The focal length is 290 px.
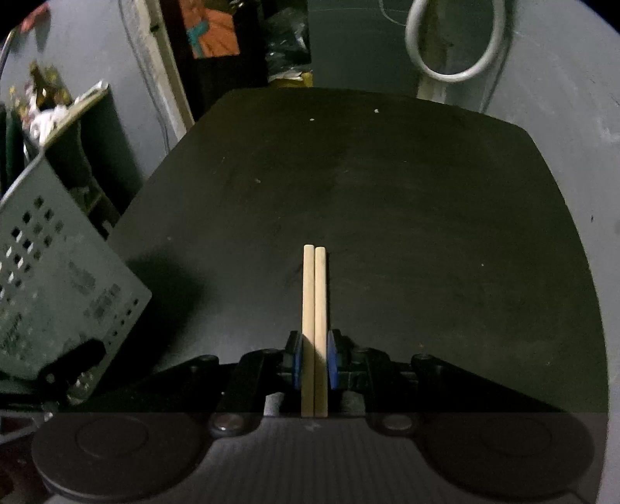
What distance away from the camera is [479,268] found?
0.638 feet

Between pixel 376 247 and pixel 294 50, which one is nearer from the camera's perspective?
pixel 376 247

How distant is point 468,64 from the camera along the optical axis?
424 millimetres

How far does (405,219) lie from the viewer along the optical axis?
0.732 ft

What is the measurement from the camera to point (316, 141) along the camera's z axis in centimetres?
28.9

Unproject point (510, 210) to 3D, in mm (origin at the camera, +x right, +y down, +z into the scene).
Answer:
(188, -57, 224)

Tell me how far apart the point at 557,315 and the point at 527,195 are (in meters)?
0.14

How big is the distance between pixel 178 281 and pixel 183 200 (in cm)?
9.4

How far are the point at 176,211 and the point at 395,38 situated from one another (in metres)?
0.89

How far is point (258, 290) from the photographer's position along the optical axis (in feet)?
0.64

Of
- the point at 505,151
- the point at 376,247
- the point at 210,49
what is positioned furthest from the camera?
the point at 210,49

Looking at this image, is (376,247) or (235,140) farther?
(235,140)

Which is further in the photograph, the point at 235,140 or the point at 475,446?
the point at 235,140

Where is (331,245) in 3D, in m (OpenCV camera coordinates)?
(0.013, -0.018, 0.213)

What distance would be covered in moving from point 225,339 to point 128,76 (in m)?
0.90

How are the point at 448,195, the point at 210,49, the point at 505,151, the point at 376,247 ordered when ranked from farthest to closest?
the point at 210,49 > the point at 505,151 > the point at 448,195 > the point at 376,247

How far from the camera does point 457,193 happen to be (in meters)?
0.24

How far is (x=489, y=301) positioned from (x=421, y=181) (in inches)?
5.04

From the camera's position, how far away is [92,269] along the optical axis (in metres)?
0.13

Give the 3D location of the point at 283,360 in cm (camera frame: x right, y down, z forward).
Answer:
(-1.1, 3.3, 10.0)

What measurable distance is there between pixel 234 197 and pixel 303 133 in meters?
0.12

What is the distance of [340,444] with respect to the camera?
5.0 centimetres

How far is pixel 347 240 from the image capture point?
21.5 centimetres
